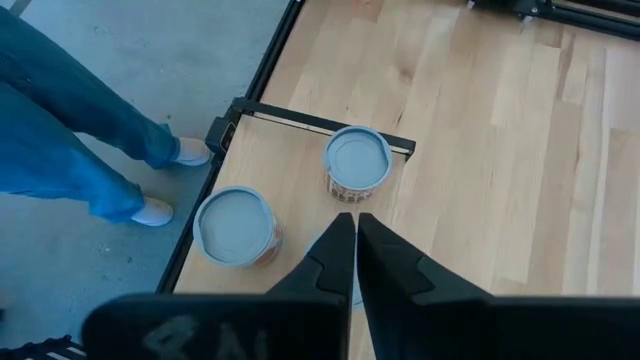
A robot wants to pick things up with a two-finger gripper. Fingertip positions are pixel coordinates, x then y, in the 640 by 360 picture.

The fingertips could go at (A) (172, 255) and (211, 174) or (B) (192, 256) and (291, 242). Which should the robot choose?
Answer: B

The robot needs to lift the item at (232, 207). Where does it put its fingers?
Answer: [[216, 274], [269, 190]]

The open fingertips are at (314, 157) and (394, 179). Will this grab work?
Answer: Yes

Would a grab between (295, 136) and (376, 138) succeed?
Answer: No

